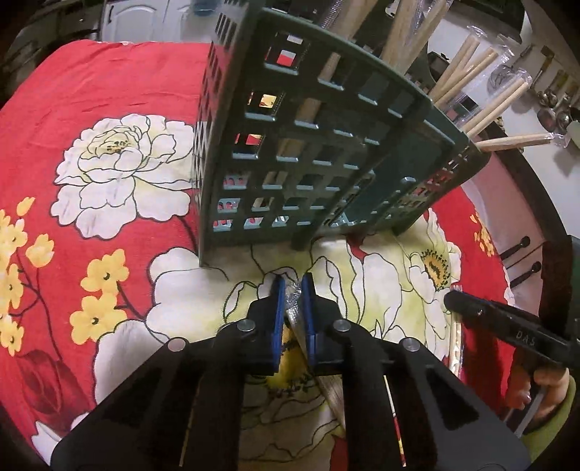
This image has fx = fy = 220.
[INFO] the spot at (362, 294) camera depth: 0.127 m.
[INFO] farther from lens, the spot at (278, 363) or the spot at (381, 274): The spot at (381, 274).
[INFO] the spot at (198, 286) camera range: 0.095 m.
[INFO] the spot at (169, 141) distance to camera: 0.129 m.
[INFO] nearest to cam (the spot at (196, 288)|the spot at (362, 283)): The spot at (196, 288).
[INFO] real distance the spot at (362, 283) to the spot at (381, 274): 0.021 m.
